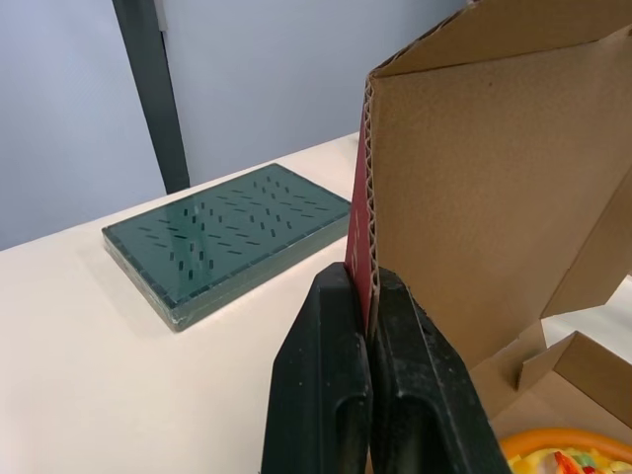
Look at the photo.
> Is the point at (545, 99) nearer the camera than the dark perforated slab located at (228, 237), or is it the reverse?
1) the point at (545, 99)
2) the dark perforated slab located at (228, 237)
1
> Give me the difference in range between the point at (196, 101) and the point at (485, 362), the first being farther.
1) 27 centimeters
2) 47 centimeters
2
> How much more remote from the camera is the point at (65, 261) than the point at (411, 297)?
1) 74 centimeters
2) 34 centimeters
2
> For this image, determine the depth of the point at (169, 242).
1) 11 centimeters
2) 40 centimeters
3) 26 centimeters
4) 17 centimeters
2
> Please estimate how far the point at (169, 242) lies from the dark perforated slab located at (228, 237).
1) 6 centimeters
2) 11 centimeters
1
> how far between the point at (305, 326) and the point at (411, 297)
Roughly is fine.
2 centimeters.
> From the point at (485, 362), how far is the point at (545, 99)?
1) 9 centimeters
2) 19 centimeters
3) 6 centimeters
4) 13 centimeters
2
> How far from the camera would you say the point at (305, 326) is?
1) 19 centimeters
2) 12 centimeters
3) 32 centimeters
4) 7 centimeters
4
